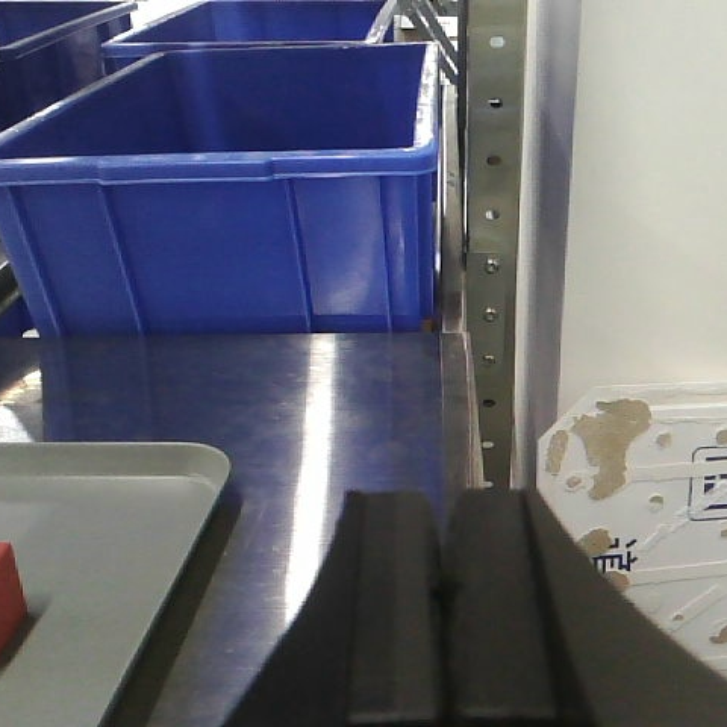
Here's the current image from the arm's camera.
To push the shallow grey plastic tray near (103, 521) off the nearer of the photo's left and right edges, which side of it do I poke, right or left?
right
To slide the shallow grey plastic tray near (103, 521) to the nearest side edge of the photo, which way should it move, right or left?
left
